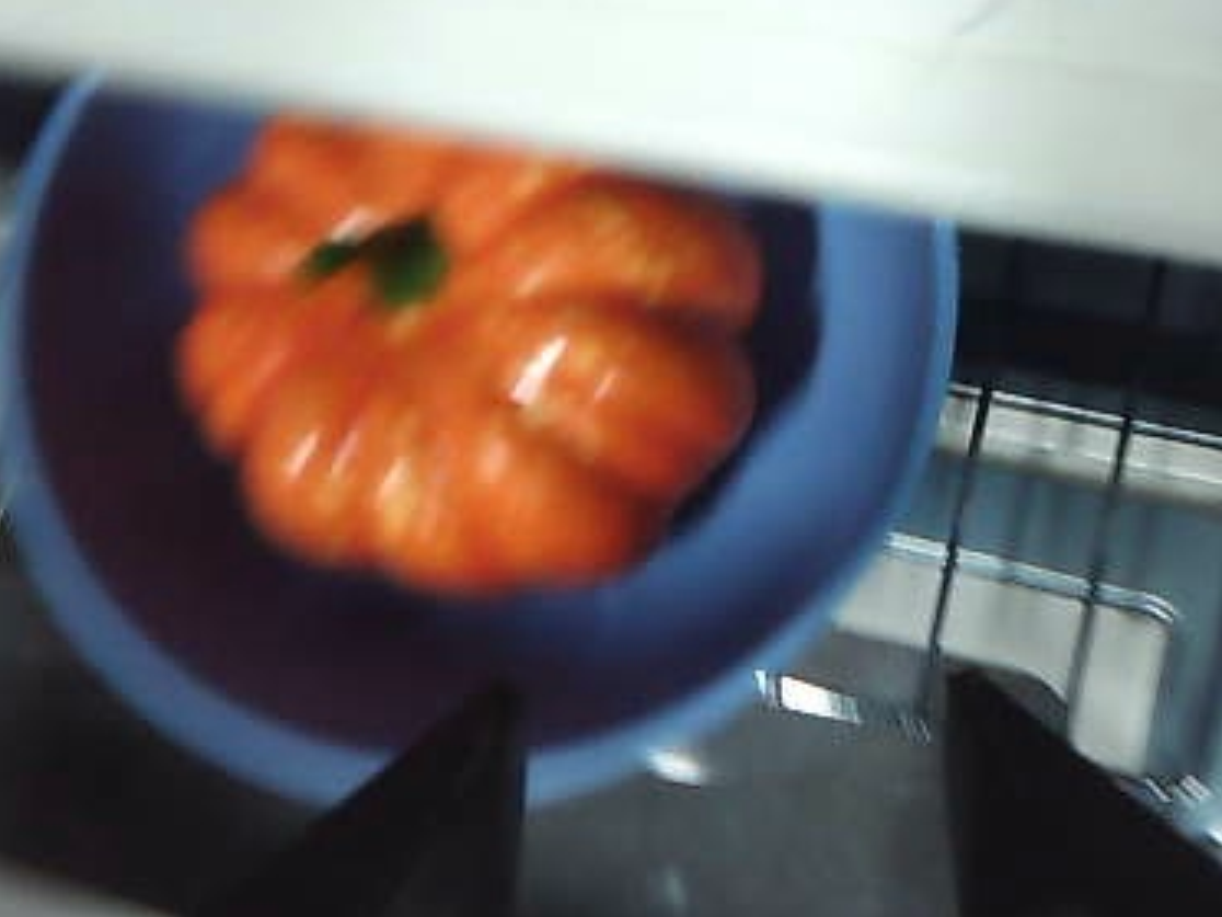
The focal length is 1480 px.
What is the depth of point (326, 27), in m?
0.130
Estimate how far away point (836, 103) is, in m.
0.121
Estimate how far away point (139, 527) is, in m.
0.211
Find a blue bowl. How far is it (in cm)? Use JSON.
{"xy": [287, 672], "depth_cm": 20.6}
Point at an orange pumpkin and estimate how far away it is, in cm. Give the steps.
Pixel: (461, 363)
Edges: (193, 320), (746, 420)
Apparent size = sqrt((746 - 193)**2 + (420 - 320)**2) = 562 px
Physical size ~ 7.6 cm
Distance = focal length * physical size / apparent size = 1480 * 7.6 / 562 = 20.0 cm
